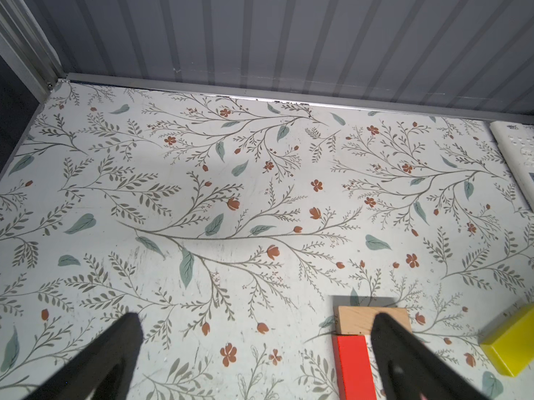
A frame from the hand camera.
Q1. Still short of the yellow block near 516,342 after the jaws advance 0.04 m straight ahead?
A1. Yes.

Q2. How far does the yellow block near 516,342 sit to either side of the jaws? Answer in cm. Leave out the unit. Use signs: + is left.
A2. -27.1

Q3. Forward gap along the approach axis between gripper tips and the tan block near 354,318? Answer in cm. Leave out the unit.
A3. 10.1

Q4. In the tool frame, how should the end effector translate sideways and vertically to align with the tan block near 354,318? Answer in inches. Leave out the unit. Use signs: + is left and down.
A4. -4.0, 5.4

